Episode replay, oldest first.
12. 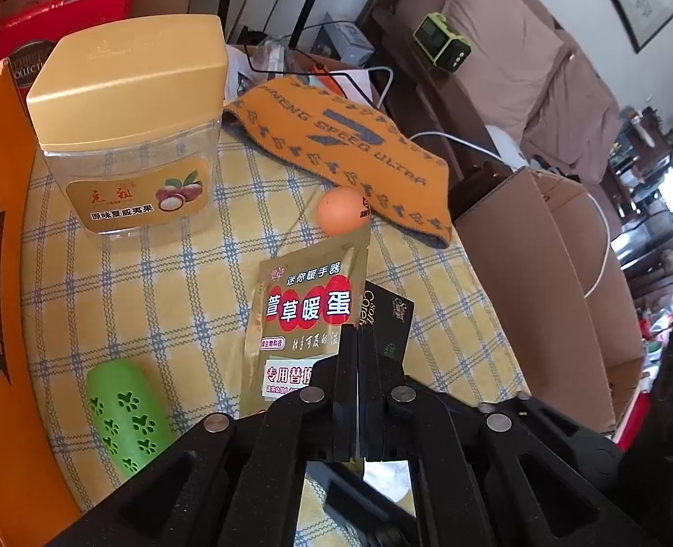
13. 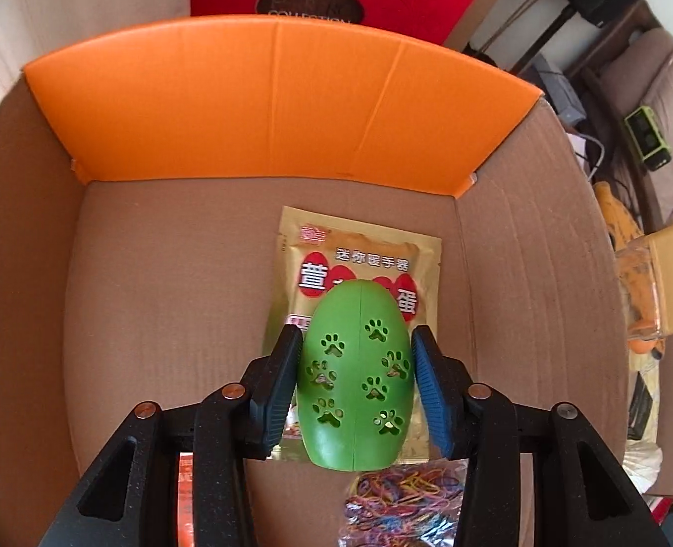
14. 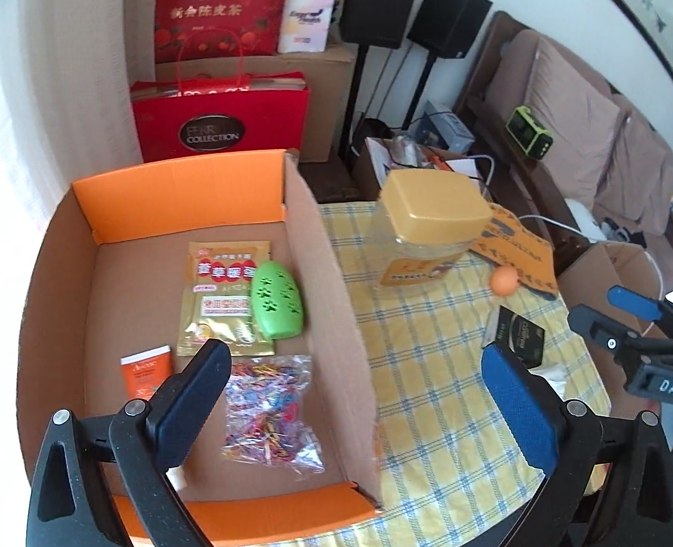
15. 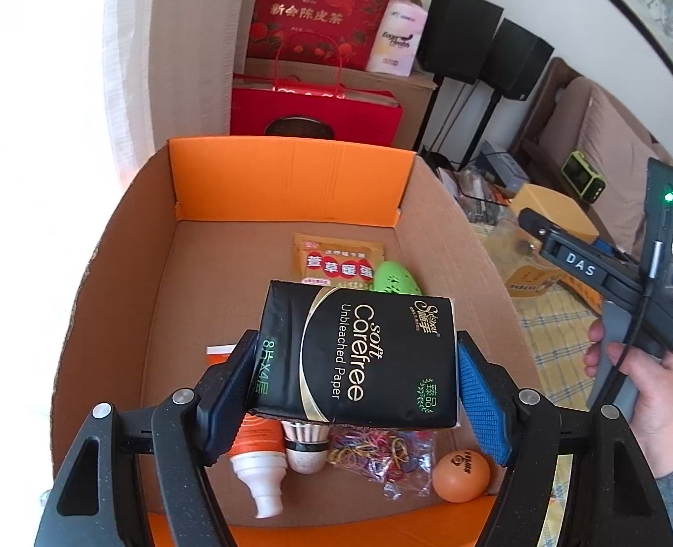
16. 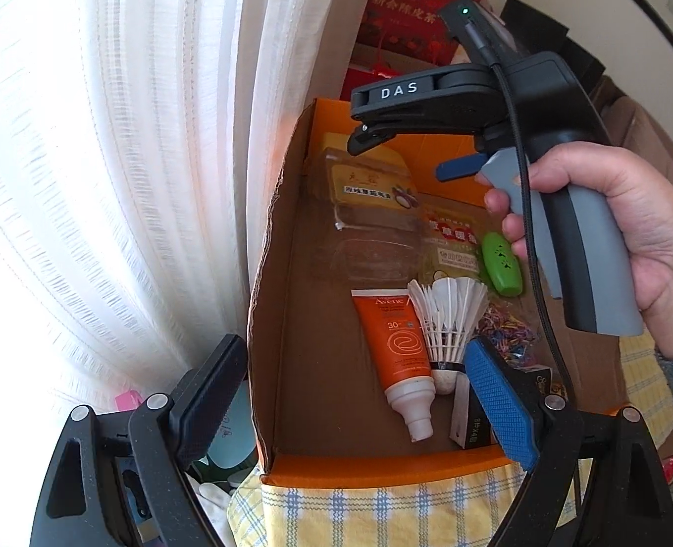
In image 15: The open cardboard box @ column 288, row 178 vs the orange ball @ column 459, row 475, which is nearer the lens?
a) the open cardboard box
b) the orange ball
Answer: b
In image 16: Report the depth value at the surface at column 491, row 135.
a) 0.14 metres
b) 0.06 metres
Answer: a
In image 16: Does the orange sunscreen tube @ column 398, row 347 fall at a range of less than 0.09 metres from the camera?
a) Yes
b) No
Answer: b
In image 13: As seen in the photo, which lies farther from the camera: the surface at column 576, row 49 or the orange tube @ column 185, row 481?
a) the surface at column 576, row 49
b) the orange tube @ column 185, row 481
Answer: a
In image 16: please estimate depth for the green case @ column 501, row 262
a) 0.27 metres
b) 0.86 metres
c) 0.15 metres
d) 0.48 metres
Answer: a
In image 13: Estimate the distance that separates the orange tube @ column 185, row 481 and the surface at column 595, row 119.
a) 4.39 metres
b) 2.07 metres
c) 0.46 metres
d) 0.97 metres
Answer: d
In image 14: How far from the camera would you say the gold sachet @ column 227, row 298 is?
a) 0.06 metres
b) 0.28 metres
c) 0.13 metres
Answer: b
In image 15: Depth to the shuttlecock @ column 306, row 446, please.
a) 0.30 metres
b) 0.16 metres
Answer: b
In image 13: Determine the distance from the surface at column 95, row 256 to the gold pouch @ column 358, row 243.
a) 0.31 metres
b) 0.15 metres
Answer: b
